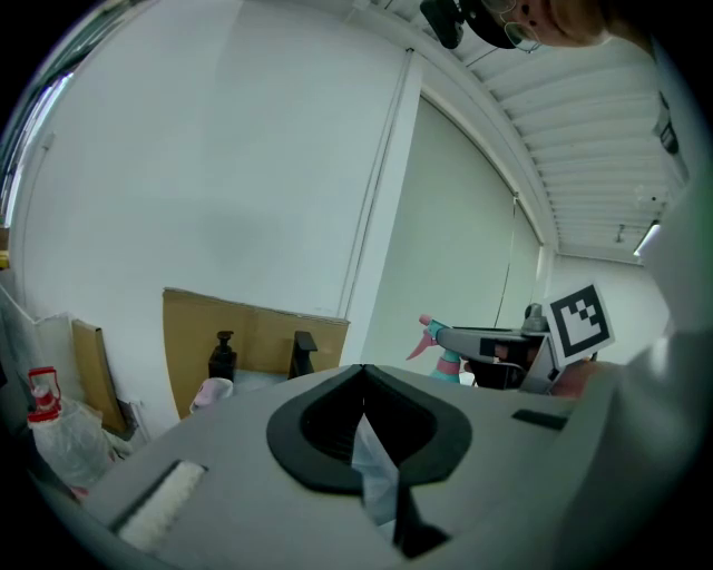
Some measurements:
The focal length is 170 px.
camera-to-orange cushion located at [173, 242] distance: not in the image
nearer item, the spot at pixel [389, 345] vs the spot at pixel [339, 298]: the spot at pixel [339, 298]
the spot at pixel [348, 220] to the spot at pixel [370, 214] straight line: 8.6 cm
